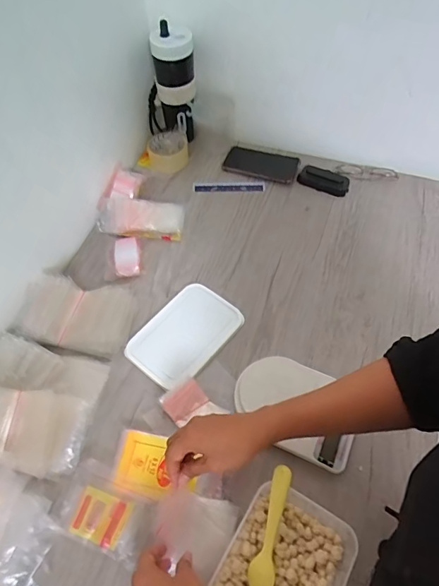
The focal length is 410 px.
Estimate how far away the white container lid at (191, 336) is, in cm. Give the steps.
Edge pixels: (145, 375), (222, 298)
True size: about 18.5 cm
Size in the image = sqrt((222 - 145)^2 + (375 - 298)^2) = 109 px
Depth = focal length * true size / size in the image = 410 * 18.5 / 109 = 69.6 cm
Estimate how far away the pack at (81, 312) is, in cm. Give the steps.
Edge pixels: (22, 302), (130, 328)
True size: about 18.8 cm
Size in the image = sqrt((130 - 22)^2 + (328 - 302)^2) = 111 px
Depth = focal length * true size / size in the image = 410 * 18.8 / 111 = 69.4 cm
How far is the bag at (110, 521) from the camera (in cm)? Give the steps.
Edge pixels: (60, 490), (150, 537)
True size: about 13.4 cm
Size in the image = sqrt((150 - 60)^2 + (537 - 490)^2) = 102 px
Depth = focal length * true size / size in the image = 410 * 13.4 / 102 = 53.9 cm
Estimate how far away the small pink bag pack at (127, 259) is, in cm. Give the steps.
Edge pixels: (126, 237), (128, 277)
True size: about 7.6 cm
Size in the image = sqrt((128 - 126)^2 + (277 - 237)^2) = 40 px
Depth = focal length * true size / size in the image = 410 * 7.6 / 40 = 77.9 cm
